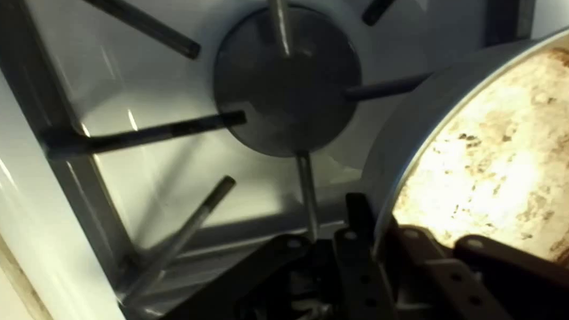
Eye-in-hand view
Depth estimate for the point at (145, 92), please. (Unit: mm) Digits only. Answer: 223
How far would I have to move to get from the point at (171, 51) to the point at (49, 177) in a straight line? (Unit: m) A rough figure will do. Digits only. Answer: 0.10
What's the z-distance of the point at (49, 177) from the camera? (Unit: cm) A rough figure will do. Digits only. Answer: 22
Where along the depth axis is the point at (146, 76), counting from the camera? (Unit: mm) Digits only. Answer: 218
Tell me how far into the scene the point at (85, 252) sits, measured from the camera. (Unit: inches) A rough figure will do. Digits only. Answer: 9
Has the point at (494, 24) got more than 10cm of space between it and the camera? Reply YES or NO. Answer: YES.
